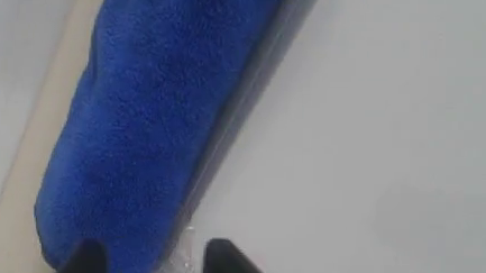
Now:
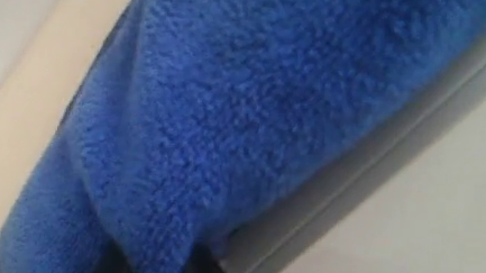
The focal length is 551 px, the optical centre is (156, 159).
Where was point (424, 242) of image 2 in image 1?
[282, 136]
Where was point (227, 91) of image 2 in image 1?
[138, 71]
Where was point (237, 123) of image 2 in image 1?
[146, 87]
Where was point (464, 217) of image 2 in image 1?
[297, 116]
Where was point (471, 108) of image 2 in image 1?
[287, 53]
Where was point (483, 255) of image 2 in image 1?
[310, 135]
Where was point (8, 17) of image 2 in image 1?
[28, 61]
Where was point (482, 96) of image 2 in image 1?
[290, 45]
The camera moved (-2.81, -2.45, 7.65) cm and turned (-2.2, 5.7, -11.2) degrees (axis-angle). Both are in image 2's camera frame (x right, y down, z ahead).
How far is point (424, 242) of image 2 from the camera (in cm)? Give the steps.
Same point in image 1: (282, 136)
Lens distortion: small
With the camera's turn undone = (282, 136) rotated by (2.2, -5.7, 11.2) degrees = (230, 135)
Shift in x = 230 − 424 = -194 px
Pixels from centre = 230 − 156 = 74 px
Depth = (focal length × move right − pixels from centre × move ahead) / shift = (551 × (-2.81) − 74 × 7.65) / (-194) = (-1548.31 − 566.1) / (-194) = -2114.41 / (-194) = 10.9 cm
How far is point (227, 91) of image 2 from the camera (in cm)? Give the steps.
Same point in image 1: (138, 71)
Lens distortion: small
With the camera's turn undone = (138, 71) rotated by (2.2, -5.7, 11.2) degrees = (103, 41)
Shift in x = 103 − 227 = -124 px
Pixels from centre = 103 − 156 = -53 px
Depth = (focal length × move right − pixels from centre × move ahead) / shift = (551 × (-2.81) − (-53) × 7.65) / (-124) = (-1548.31 − (-405.45)) / (-124) = -1142.86 / (-124) = 9.2 cm
